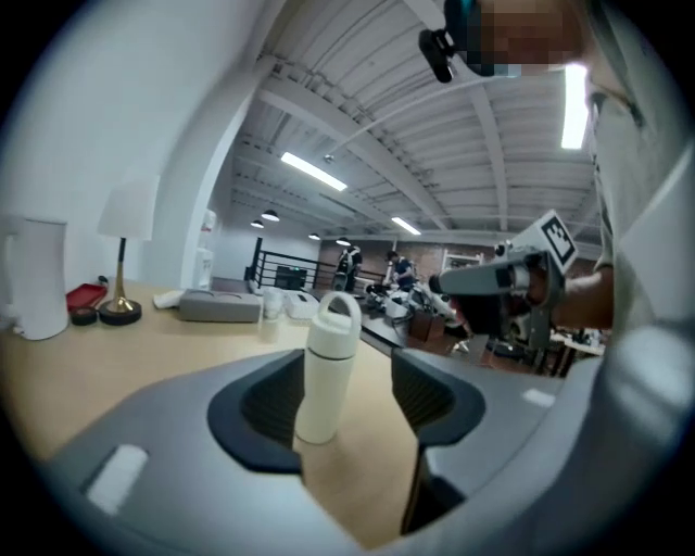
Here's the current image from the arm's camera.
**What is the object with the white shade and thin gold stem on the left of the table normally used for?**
It is normally used to light up the area around it.

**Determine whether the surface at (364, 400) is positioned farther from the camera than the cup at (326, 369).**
Yes.

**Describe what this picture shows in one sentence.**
A gripper with dark-padded jaws is around a cream bottle with a loop handle on a wooden table, with a lamp, a white pitcher and a grey box nearby and a large workspace with people behind.

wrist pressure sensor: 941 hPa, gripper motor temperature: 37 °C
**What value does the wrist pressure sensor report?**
The wrist pressure sensor reports 941 hPa.

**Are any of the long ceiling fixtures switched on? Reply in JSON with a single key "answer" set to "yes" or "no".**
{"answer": "yes"}

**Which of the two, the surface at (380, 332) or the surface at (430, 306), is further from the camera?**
The surface at (430, 306).

